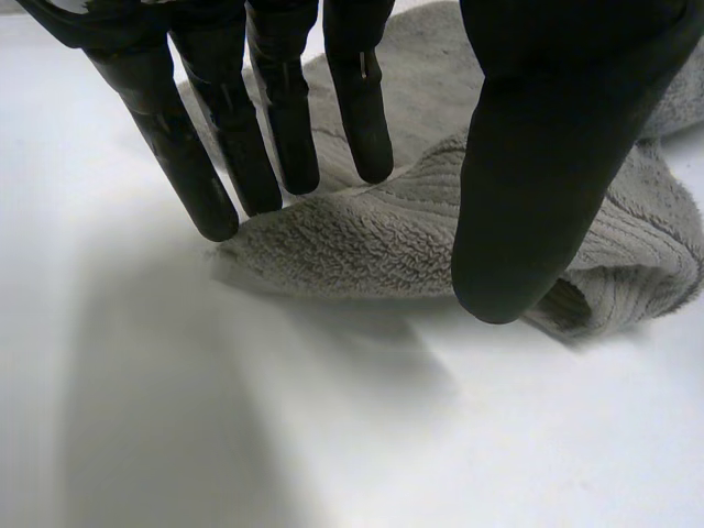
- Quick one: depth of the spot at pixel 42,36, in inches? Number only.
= 15.7
